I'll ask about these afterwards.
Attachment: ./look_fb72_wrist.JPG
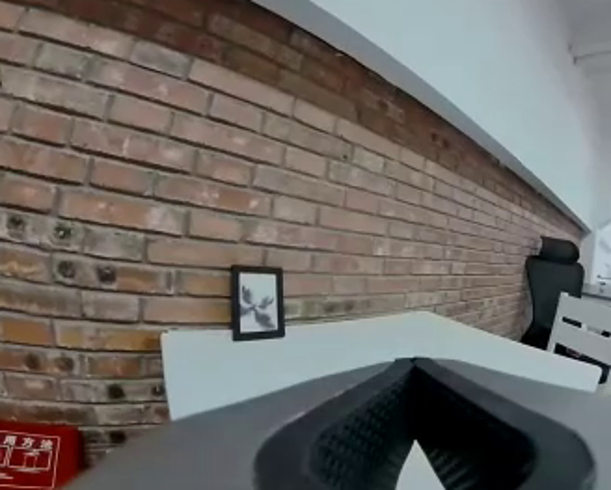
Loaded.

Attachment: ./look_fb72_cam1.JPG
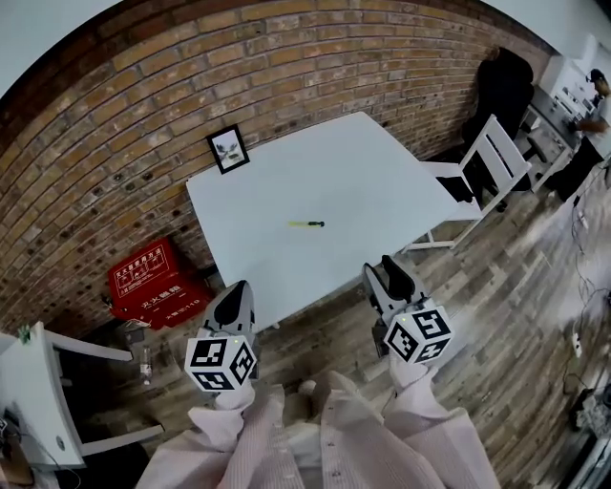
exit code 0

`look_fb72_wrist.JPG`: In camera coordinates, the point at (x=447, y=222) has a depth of 0.941m.
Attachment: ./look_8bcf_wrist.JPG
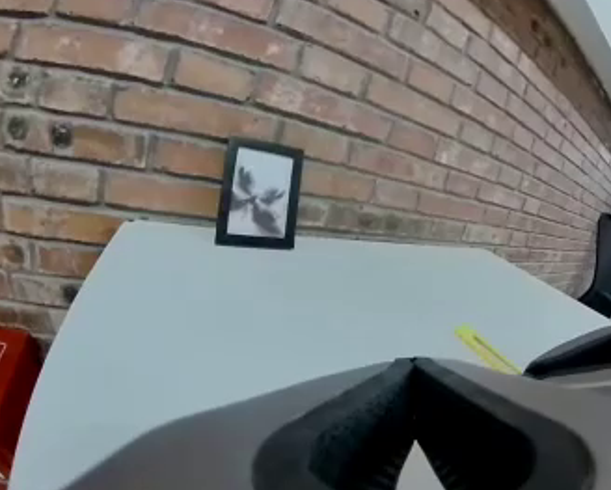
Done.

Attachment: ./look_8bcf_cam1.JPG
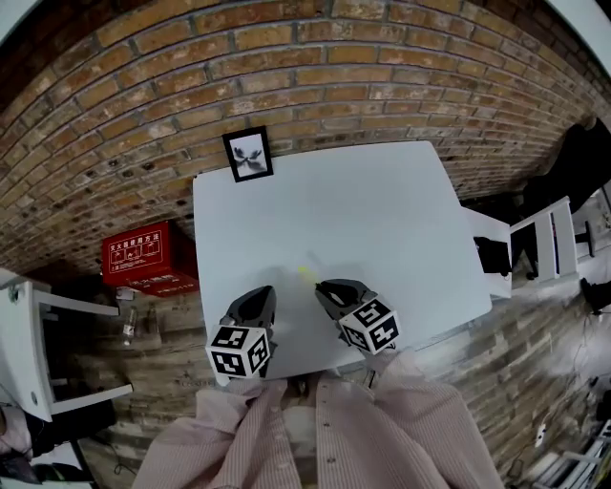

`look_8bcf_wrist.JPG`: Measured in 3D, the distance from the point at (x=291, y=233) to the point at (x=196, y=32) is 0.313m.
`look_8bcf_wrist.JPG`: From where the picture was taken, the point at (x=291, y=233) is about 0.432m away.
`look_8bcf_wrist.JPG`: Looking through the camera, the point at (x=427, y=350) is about 0.272m away.
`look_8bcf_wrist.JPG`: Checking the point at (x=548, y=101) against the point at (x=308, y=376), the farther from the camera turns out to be the point at (x=548, y=101).
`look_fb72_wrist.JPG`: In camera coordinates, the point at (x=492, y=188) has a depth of 1.073m.
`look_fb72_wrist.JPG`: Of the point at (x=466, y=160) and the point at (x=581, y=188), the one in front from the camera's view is the point at (x=466, y=160).
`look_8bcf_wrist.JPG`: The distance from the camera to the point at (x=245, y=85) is 0.377m.
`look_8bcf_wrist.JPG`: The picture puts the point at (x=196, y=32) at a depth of 0.330m.
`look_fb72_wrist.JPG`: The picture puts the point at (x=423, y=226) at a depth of 0.877m.
